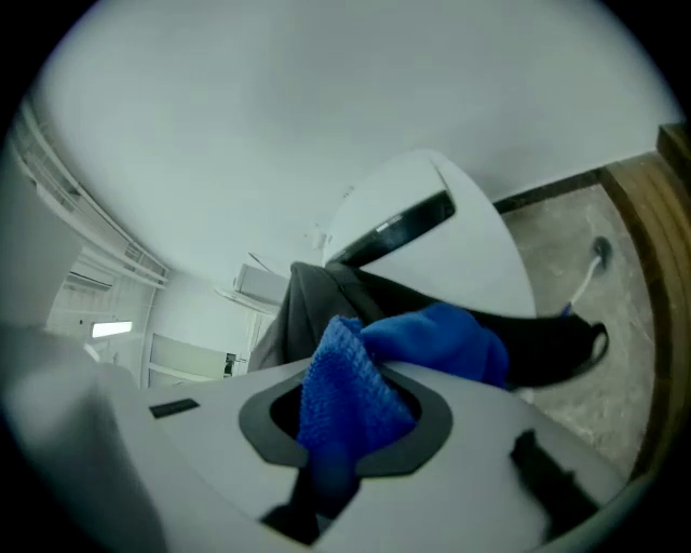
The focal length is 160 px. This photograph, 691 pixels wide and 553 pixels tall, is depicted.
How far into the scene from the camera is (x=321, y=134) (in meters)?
0.372

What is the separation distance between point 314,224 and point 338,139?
448mm

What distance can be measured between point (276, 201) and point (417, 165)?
0.631m

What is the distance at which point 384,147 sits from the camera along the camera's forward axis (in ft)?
1.283

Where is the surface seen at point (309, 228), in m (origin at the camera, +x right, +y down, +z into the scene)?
(-0.228, -0.260, 0.830)

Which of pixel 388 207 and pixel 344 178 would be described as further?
pixel 344 178

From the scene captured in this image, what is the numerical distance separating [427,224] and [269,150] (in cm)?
55.2

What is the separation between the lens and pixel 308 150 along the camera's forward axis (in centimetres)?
42.5

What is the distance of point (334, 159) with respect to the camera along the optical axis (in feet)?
1.476

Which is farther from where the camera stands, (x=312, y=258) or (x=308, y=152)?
(x=312, y=258)

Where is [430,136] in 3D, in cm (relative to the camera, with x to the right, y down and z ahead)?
(21.0, -37.8, 33.0)

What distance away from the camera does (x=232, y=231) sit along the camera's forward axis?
0.925 m

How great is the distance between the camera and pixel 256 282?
644 millimetres

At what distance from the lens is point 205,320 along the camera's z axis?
2782 mm

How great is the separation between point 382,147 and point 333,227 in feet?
0.923

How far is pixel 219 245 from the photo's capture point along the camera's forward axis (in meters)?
1.144

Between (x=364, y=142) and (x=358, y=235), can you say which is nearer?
(x=358, y=235)
